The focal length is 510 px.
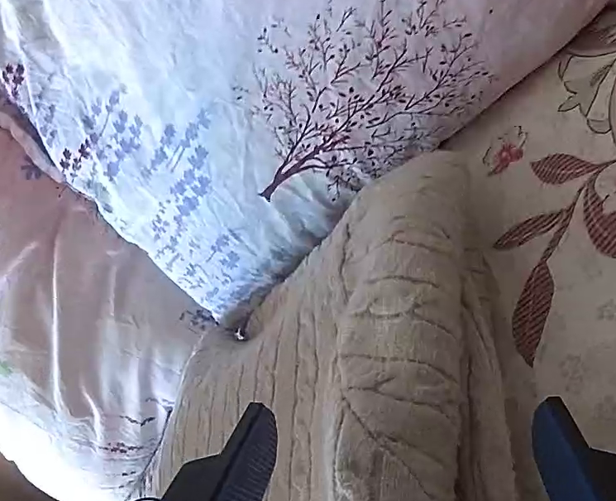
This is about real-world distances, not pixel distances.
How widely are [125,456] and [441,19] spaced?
51.0 centimetres

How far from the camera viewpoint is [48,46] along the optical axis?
0.287m

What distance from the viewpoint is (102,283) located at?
15.69 inches

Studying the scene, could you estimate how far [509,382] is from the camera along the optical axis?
0.524 ft

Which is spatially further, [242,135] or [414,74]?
[242,135]

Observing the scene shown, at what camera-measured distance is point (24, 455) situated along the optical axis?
1.681ft

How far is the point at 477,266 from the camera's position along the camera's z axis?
0.191m

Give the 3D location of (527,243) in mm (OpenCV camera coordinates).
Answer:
(82, -3, 180)

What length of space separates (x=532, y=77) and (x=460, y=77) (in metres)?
0.043

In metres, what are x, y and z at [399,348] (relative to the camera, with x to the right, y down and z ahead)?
(0.026, 0.028, 0.143)

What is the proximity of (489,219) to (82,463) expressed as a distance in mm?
504

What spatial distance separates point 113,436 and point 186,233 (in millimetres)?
282

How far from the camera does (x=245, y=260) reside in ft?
1.017

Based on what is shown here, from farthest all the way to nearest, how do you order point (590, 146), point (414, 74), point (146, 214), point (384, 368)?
point (146, 214) > point (414, 74) > point (590, 146) > point (384, 368)

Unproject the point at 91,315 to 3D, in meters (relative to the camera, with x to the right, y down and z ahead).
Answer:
(-0.187, 0.052, 0.406)

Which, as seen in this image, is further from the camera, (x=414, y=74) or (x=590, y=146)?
(x=414, y=74)

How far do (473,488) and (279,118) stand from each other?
18.4 centimetres

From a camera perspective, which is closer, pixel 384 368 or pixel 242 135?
pixel 384 368

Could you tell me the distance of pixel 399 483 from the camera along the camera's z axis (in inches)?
4.61

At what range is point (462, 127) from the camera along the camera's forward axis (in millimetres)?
238

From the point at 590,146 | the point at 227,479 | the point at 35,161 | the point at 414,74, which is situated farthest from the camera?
the point at 35,161

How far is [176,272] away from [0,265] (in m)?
0.178

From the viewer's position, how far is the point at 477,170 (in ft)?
0.754
